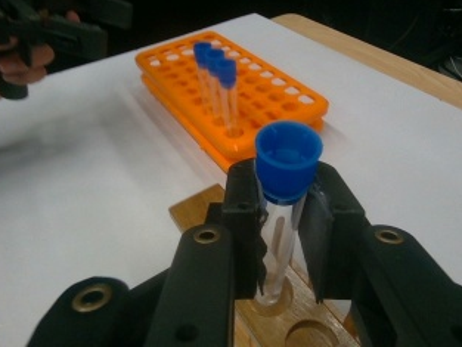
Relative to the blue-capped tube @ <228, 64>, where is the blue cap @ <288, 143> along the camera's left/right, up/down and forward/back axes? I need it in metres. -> Right: 0.025 meters, down: 0.075 meters, back: 0.171 meters.
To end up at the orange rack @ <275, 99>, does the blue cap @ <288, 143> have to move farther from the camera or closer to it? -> Farther.
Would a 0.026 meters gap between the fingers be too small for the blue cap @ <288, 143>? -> No.
